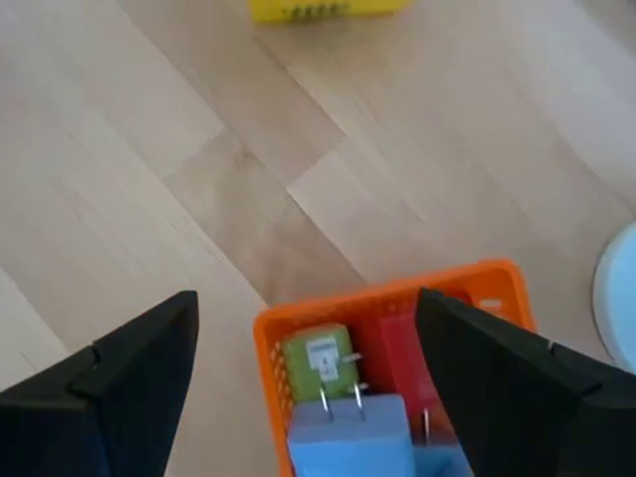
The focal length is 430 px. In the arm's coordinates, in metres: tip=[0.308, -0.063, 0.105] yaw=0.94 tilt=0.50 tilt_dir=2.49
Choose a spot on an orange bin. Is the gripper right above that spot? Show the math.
Orange bin: at (382, 312)
Going straight down, the gripper lands at: (297, 304)
Error right in the picture ~ 0.038 m
Error up in the picture ~ -0.003 m
Picture right, in the arm's axes = (cos(yaw), sin(yaw)) = (cos(0.94), sin(0.94)) = (0.590, 0.808)
Picture up, in the arm's axes = (-sin(yaw), cos(yaw)) = (-0.808, 0.590)
Move = error right * picture right + error up * picture up = 0.038 * (0.590, 0.808) + (-0.003) * (-0.808, 0.590) = (0.025, 0.029) m
New position = tip + move = (0.308, -0.063) + (0.025, 0.029) = (0.333, -0.034) m
Length of the move = sqrt(0.025**2 + 0.029**2) = 0.038 m
Lined up (within 0.02 m)? 0.038 >= 0.02, so no
